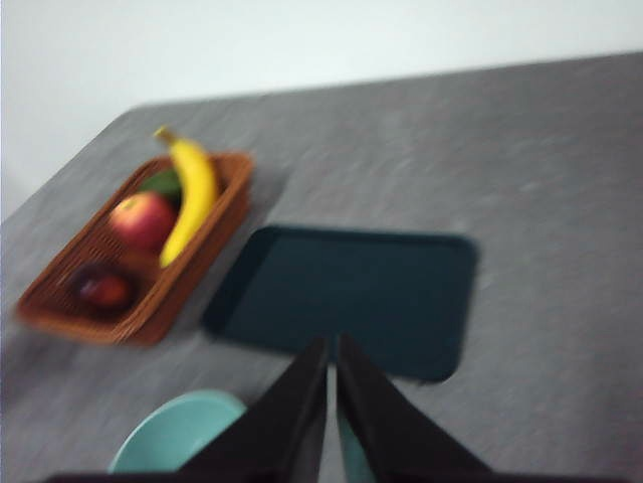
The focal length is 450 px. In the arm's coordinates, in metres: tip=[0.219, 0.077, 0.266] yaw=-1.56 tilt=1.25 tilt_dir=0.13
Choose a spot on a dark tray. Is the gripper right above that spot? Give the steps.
Dark tray: pixel (352, 296)
Going straight down, the gripper lands: below the picture
Gap right in the picture ≈ -0.056 m
Gap up in the picture ≈ 0.230 m
Picture right, in the arm's axes = (cos(yaw), sin(yaw)) = (cos(-1.56), sin(-1.56)) = (0.011, -1.000)
Picture up, in the arm's axes = (-sin(yaw), cos(yaw)) = (1.000, 0.011)
Move = gap right × picture right + gap up × picture up = -0.056 × (0.011, -1.000) + 0.230 × (1.000, 0.011) = (0.229, 0.059) m
New position = tip + move = (0.219, 0.077) + (0.229, 0.059) = (0.448, 0.136) m
Distance to move = √(0.229² + 0.059²) = 0.236 m
Lined up (within 0.02 m)? 0.236 ≥ 0.02, so no
